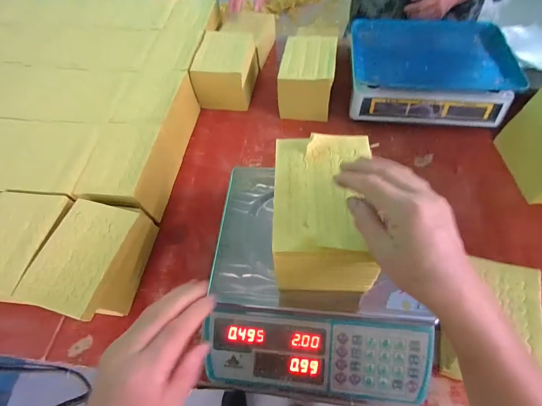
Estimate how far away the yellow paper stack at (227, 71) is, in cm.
72.7
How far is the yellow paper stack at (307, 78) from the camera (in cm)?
69.0
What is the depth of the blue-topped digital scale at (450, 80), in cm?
67.6
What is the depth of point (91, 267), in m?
0.427
